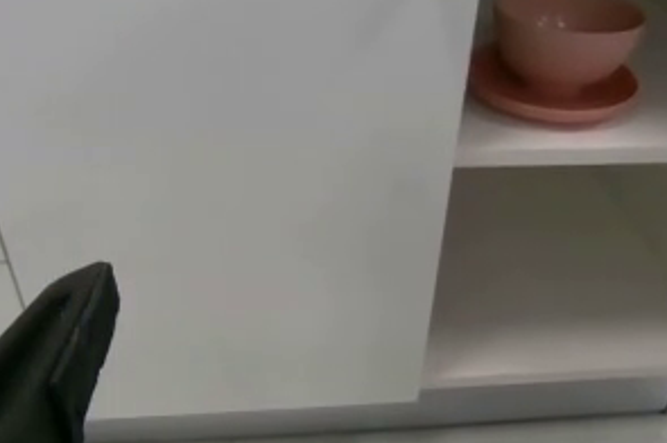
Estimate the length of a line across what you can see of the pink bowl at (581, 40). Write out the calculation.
True size ≈ 12.6 cm
Opposite edges: (498, 40), (638, 40)
Size in the image = 638 − 498 = 140 px
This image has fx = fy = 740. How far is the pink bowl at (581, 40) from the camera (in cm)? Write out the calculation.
Depth = focal length × true size / size in the image = 740 × 12.6 / 140 = 66.6 cm
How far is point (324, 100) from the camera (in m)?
0.575
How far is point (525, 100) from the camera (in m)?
0.678
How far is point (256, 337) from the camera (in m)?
0.723
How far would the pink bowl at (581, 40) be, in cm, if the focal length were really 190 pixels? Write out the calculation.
Depth = focal length × true size / size in the image = 190 × 12.6 / 140 = 17.1 cm
